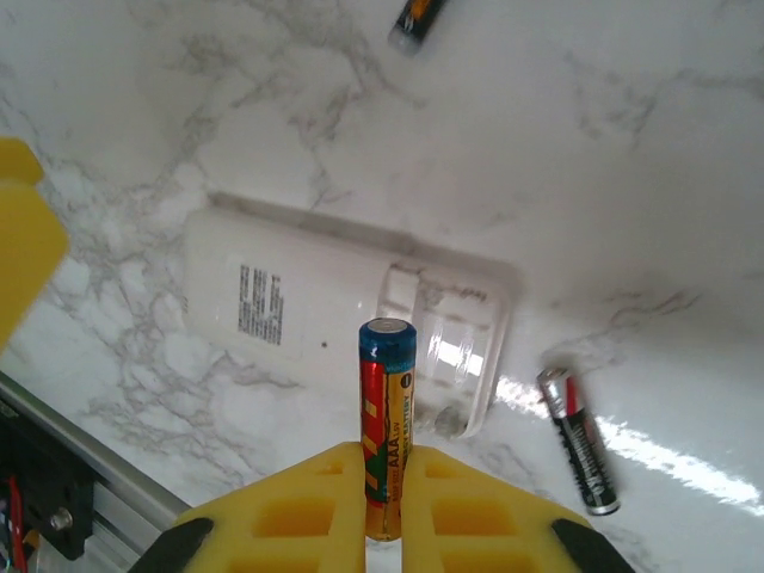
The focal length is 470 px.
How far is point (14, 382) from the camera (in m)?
0.310
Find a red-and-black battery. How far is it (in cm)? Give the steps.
Location: (577, 439)
Opposite edges: (552, 368), (609, 513)
Size in the image = √((609 − 552)² + (513 − 368)²) = 156 px
Actual size ≈ 4.3 cm
Distance = focal length × actual size ÷ size in the image = 470 × 4.3 ÷ 156 = 13.0 cm
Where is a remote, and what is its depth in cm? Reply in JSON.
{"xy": [299, 299], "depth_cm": 15.8}
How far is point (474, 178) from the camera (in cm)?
14.1
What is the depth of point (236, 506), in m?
0.067
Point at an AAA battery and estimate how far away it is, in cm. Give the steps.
Location: (388, 418)
Opposite edges: (387, 318), (387, 541)
Size in the image = 541 − 318 = 223 px
Actual size ≈ 4.3 cm
Distance = focal length × actual size ÷ size in the image = 470 × 4.3 ÷ 223 = 9.1 cm
